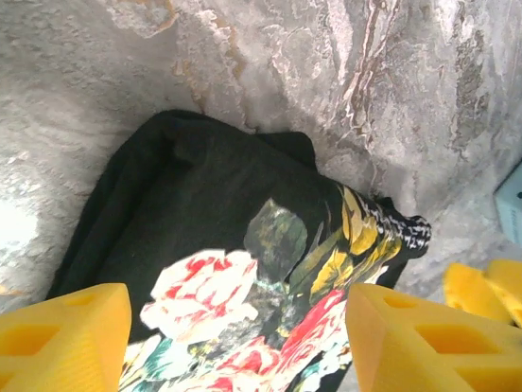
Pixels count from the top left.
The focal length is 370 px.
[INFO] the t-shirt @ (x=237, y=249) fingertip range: 54 mm
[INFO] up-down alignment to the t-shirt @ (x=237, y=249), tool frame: down: 22 mm
